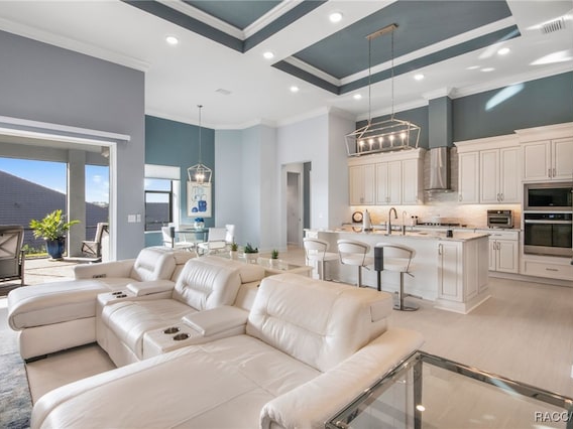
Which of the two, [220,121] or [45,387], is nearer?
[45,387]

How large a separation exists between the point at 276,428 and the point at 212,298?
5.22 feet

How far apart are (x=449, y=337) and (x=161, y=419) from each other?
295 cm

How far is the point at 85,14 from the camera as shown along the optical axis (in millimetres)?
3642

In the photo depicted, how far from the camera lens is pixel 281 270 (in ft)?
9.42

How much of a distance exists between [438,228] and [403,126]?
2.52 m

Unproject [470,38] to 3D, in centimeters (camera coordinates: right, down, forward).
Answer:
(286, -274, 469)

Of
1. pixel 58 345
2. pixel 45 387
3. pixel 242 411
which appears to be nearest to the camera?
pixel 242 411

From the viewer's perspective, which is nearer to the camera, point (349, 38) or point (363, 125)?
point (349, 38)

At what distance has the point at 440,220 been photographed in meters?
6.62

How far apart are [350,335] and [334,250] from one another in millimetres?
4001

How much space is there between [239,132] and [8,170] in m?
5.44

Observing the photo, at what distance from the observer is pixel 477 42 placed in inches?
183

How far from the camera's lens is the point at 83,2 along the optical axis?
344 centimetres

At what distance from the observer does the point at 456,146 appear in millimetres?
6314

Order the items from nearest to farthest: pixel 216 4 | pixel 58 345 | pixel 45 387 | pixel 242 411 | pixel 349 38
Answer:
pixel 242 411 → pixel 45 387 → pixel 58 345 → pixel 216 4 → pixel 349 38

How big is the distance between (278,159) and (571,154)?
6131mm

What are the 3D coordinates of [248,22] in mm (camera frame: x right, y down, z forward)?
(-548, -2778, 4359)

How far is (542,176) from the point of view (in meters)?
5.13

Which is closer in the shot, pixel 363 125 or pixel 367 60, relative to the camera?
pixel 367 60

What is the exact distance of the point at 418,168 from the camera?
6.67 metres

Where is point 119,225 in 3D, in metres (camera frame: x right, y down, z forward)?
(-2.54, 0.16, 4.59)

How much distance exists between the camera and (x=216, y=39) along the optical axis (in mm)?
4351
